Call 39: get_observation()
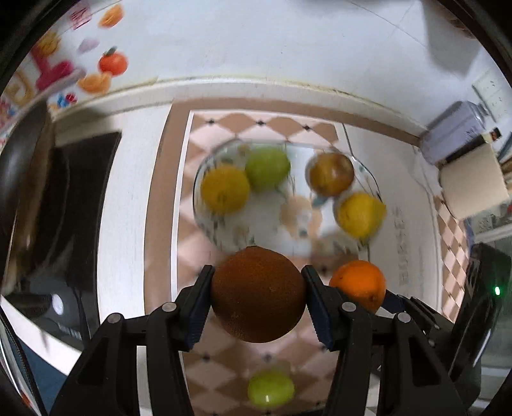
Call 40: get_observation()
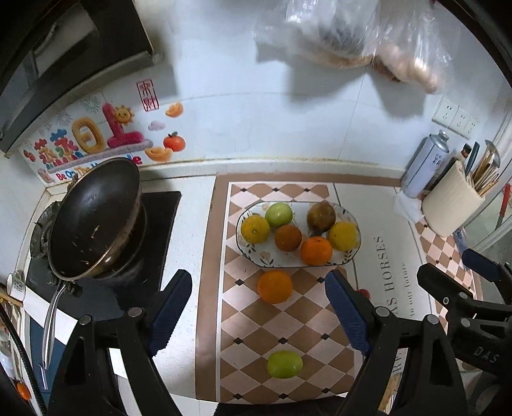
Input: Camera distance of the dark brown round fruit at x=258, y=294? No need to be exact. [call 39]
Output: 0.08 m
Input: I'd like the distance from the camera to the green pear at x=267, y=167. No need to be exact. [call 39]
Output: 0.22 m
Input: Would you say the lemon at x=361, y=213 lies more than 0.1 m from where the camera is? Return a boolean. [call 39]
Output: true
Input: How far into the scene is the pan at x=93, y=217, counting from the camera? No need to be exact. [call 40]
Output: 0.38 m
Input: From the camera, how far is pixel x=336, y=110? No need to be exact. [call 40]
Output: 0.37 m
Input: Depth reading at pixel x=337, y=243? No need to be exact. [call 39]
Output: 0.25 m
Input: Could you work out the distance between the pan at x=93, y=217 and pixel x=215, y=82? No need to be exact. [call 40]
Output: 0.44 m
